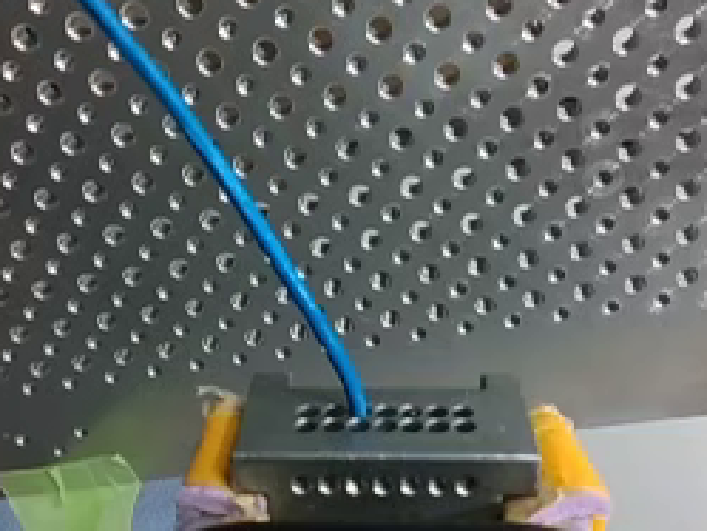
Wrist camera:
[request] How far is the perforated tabletop at (694, 154) from where the picture was taken?
[reply] 298 mm
[request] Distance, the perforated tabletop at (694, 154) to point (682, 265)?
[reply] 46 mm
[request] At what distance from the camera does point (208, 299) appear?
[reply] 348 mm
[request] Measure point (660, 282) to point (208, 299), straight line.
[reply] 179 mm
[request] What's the camera depth reading for point (682, 265)?
[reply] 322 mm
